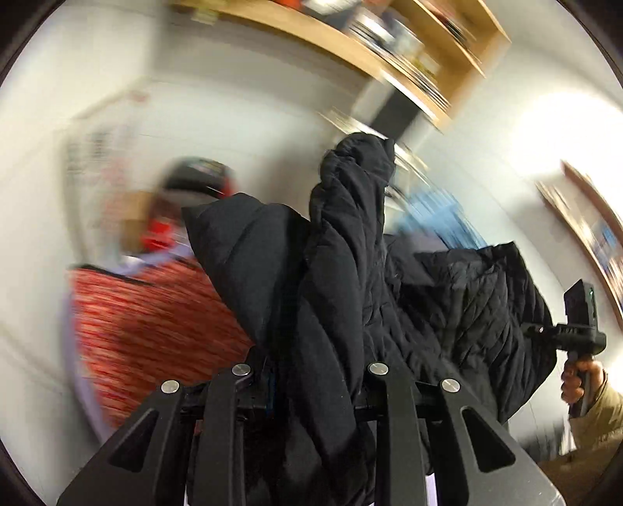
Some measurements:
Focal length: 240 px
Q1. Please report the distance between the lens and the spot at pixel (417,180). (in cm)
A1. The depth is 97 centimeters.

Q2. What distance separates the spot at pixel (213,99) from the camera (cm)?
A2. Depth: 82 centimeters.

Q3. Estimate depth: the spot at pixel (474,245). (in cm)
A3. It's about 133 centimeters away.

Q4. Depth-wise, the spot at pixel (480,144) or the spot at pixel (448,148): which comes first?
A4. The spot at pixel (480,144) is nearer.

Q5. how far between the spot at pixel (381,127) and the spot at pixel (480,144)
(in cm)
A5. approx 129 centimeters

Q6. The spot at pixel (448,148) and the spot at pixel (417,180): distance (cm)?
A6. Around 122 centimeters, point to point.

